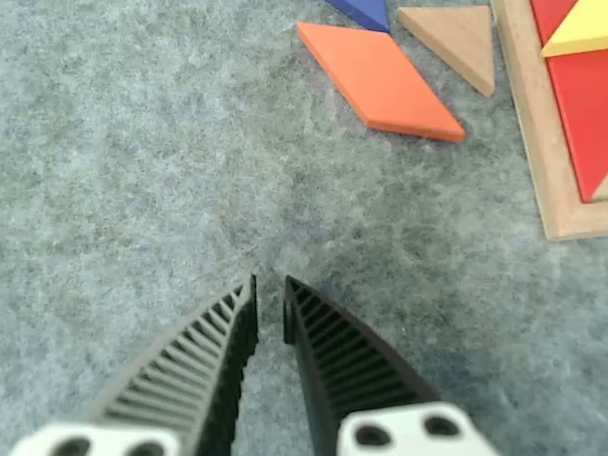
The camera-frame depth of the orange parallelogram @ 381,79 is 6 inches.
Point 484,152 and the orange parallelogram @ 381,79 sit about 2 inches from each other.
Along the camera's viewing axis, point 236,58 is 7 inches out.
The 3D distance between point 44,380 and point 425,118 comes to 6 inches.
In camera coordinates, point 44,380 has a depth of 6 inches.
